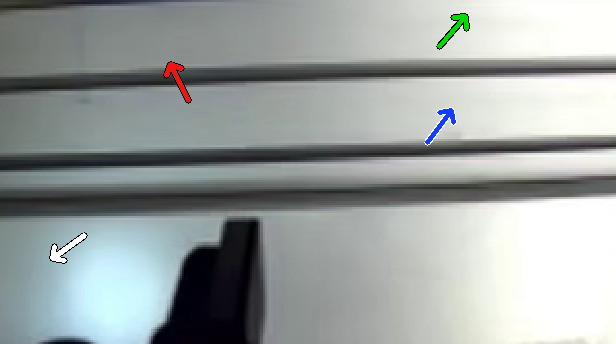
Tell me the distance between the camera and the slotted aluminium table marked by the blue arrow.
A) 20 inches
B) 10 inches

A

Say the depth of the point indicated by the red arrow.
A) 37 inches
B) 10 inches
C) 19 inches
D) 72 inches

C

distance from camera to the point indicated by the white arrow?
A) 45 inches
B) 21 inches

B

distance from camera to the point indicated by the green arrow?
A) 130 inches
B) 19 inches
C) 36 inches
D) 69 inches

B

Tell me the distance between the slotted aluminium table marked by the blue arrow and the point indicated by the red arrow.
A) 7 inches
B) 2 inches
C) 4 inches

A

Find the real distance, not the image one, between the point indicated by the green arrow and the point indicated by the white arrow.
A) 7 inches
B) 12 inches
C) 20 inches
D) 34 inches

B

